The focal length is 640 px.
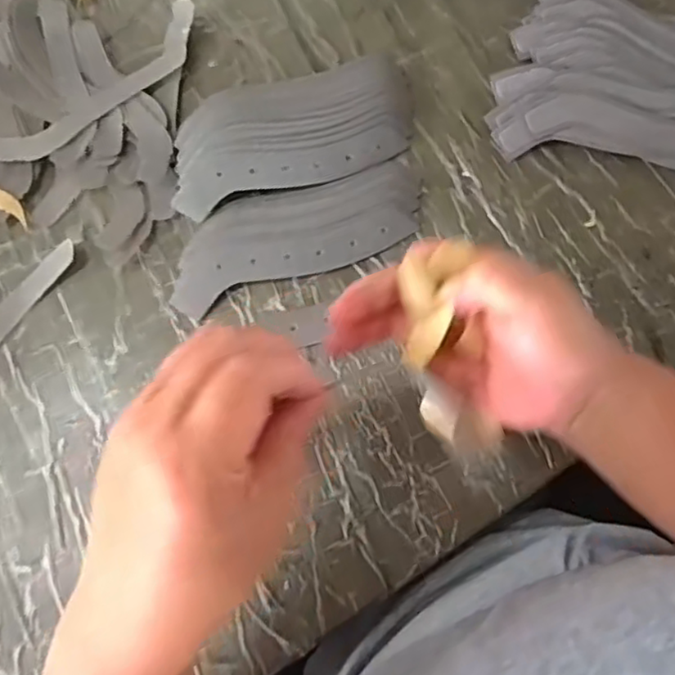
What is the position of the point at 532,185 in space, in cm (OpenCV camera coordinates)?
(14.2, -11.1, 43.5)

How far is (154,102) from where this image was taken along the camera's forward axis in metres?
0.47

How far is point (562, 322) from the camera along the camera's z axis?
28.3 cm

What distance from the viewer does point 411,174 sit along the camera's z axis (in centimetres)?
44.6

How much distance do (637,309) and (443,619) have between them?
22.2cm

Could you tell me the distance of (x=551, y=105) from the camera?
1.383 ft

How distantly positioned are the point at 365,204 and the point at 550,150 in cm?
14.2

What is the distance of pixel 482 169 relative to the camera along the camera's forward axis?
1.448 ft

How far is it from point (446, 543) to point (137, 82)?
387mm

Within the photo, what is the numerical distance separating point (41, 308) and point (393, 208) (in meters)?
0.25

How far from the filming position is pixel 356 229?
0.44 meters

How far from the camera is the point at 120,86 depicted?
0.47 m

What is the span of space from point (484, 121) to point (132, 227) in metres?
0.26

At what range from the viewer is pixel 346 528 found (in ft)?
1.36

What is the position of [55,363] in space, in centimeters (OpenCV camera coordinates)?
(-18.0, 1.0, 45.5)

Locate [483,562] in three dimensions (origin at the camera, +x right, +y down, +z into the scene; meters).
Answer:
(0.093, 0.132, 0.420)

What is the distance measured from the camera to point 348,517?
0.41 m

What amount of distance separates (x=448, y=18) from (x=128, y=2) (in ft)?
0.85
